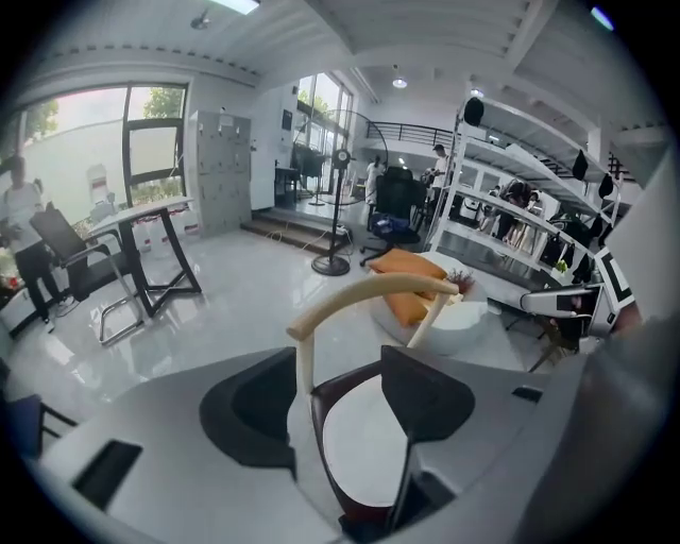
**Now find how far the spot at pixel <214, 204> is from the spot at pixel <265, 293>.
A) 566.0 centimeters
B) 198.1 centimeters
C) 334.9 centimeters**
B)

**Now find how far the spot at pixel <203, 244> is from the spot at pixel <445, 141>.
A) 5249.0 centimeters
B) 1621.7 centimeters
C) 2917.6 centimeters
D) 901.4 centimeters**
D)

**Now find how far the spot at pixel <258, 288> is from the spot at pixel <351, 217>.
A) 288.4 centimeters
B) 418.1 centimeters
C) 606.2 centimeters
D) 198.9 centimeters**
D)

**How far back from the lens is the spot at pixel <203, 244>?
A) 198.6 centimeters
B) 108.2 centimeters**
A)

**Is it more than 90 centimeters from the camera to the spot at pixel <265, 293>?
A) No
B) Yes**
B)

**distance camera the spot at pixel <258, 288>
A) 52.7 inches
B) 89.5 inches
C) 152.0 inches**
A)

